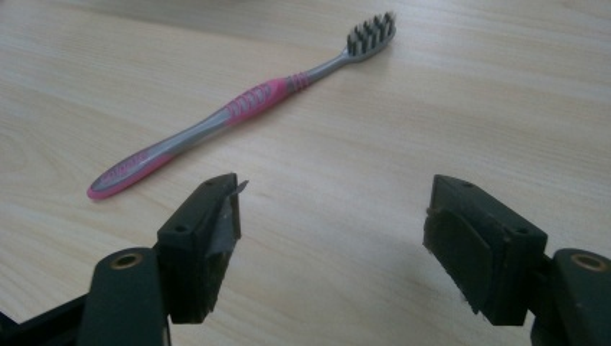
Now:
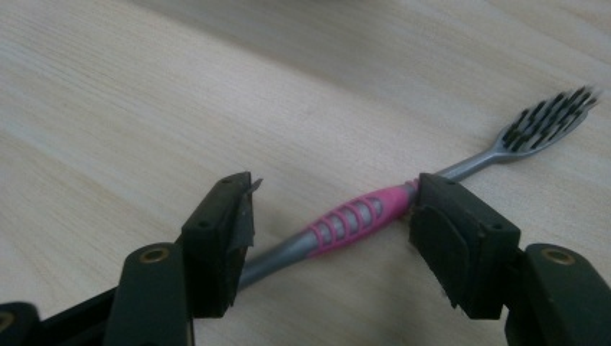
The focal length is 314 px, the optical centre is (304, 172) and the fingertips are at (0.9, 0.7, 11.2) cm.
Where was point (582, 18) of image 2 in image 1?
out of view
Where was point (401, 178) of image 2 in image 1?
[283, 77]
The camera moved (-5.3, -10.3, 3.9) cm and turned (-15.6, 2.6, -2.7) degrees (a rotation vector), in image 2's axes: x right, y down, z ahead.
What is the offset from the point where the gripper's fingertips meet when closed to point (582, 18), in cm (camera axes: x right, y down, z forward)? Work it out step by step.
In image 1: out of view, so can't triangulate
Depth: about 12.2 cm
Right of the camera = (x - centre x) * depth / focal length = (582 - 304) * 12.2 / 314 = 10.8 cm
Down from the camera = (y - centre y) * depth / focal length = (18 - 172) * 12.2 / 314 = -6.0 cm
Offset = (right, down, depth) - fingertips = (10.8, -6.0, 12.2) - (0.9, 0.7, 11.2) = (9.9, -6.7, 1.0) cm
Is that point where the fingertips would close? no
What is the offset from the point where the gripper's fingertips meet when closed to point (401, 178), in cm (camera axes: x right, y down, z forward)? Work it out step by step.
In image 1: (283, 77)
Lens distortion: small
Corrected for the turn = (283, 77) rotated by (15.6, -2.6, 2.7) degrees = (272, -30)
Parallax in y = -30 - 178 = -208 px
Pixels from centre = -30 - 172 = -202 px
Depth = (focal length * move down - pixels from centre * move ahead) / parallax = (314 * (-10.3) - (-202) * 3.9) / (-208) = (-3234.2 - (-787.8)) / (-208) = -2446.4 / (-208) = 11.8 cm
Right of the camera = (x - centre x) * depth / focal length = (401 - 304) * 11.8 / 314 = 3.6 cm
Down from the camera = (y - centre y) * depth / focal length = (178 - 172) * 11.8 / 314 = 0.2 cm
Offset = (right, down, depth) - fingertips = (3.6, 0.2, 11.8) - (0.9, 0.7, 11.2) = (2.7, -0.5, 0.6) cm
Is that point where the fingertips would close? maybe
